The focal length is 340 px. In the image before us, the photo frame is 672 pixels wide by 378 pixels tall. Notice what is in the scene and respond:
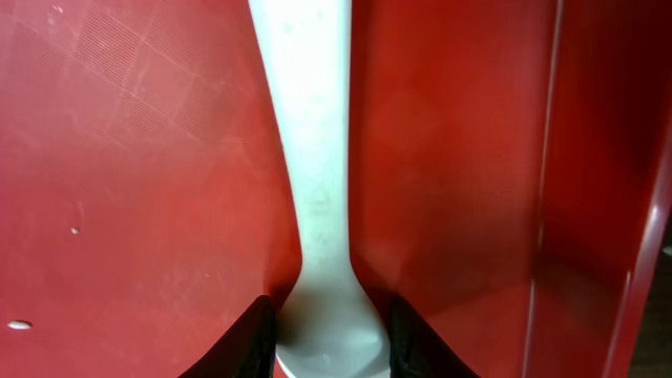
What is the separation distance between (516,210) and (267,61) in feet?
0.212

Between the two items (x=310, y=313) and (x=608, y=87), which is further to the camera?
(x=310, y=313)

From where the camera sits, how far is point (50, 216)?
0.299 ft

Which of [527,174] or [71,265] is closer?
[527,174]

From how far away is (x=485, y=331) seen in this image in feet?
0.310

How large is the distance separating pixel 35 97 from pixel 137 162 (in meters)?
0.028

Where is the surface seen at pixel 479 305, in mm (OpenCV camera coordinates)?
(39, 31, 91)

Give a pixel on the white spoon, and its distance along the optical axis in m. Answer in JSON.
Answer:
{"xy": [317, 180], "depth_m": 0.075}

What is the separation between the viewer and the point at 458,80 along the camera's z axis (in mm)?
69

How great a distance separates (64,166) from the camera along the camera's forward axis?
0.086 m

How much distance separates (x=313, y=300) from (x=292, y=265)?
1.1cm

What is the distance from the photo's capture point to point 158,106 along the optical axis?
0.257ft

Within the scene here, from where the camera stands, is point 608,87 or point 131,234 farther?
point 131,234

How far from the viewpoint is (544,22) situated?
64 mm

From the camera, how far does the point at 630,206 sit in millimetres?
63

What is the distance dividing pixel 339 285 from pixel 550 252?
2.01 inches

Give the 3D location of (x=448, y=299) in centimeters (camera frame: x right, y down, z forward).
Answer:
(3.1, 3.0, 9.1)

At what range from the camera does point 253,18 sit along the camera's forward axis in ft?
0.218
